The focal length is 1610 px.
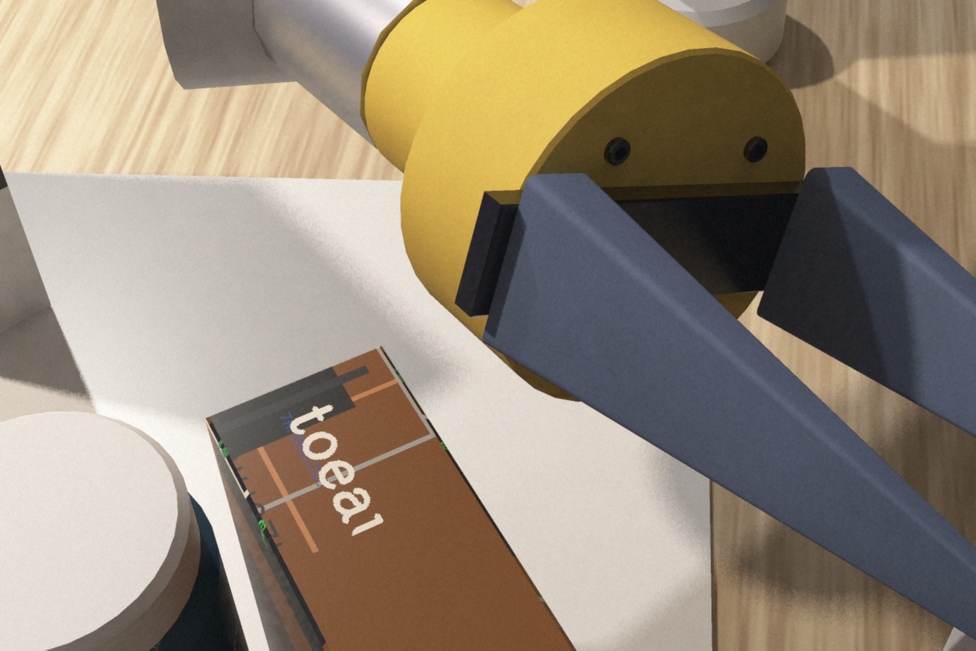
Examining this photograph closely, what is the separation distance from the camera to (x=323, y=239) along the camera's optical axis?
22.02 inches

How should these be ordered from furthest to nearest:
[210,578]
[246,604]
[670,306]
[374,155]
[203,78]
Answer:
[374,155]
[246,604]
[203,78]
[210,578]
[670,306]

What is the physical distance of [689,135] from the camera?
288 mm

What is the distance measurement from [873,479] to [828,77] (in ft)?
1.357

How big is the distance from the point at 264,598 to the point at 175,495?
3.1 centimetres

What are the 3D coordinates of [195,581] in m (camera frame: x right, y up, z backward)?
(-0.056, -0.049, -0.309)

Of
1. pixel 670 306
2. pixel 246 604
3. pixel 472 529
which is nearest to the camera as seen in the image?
pixel 670 306

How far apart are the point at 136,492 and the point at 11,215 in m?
0.233

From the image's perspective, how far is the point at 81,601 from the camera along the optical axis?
28.8 cm

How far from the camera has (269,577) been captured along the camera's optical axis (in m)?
0.295

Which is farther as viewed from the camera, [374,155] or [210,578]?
[374,155]

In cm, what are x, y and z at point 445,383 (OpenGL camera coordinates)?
(-1.4, -1.8, -51.4)

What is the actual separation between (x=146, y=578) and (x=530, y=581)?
0.239ft

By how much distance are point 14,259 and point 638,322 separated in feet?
1.070

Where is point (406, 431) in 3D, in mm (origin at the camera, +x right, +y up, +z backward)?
(-15, -19, -288)

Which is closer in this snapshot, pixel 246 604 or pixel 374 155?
pixel 246 604

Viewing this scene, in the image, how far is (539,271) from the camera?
26.2 centimetres

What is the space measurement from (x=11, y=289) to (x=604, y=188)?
0.304 meters

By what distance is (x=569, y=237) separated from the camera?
25.6cm

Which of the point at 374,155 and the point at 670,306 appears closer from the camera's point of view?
the point at 670,306

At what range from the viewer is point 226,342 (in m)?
0.529

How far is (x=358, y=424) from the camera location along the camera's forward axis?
28.9cm

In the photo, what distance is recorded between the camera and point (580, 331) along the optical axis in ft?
0.843
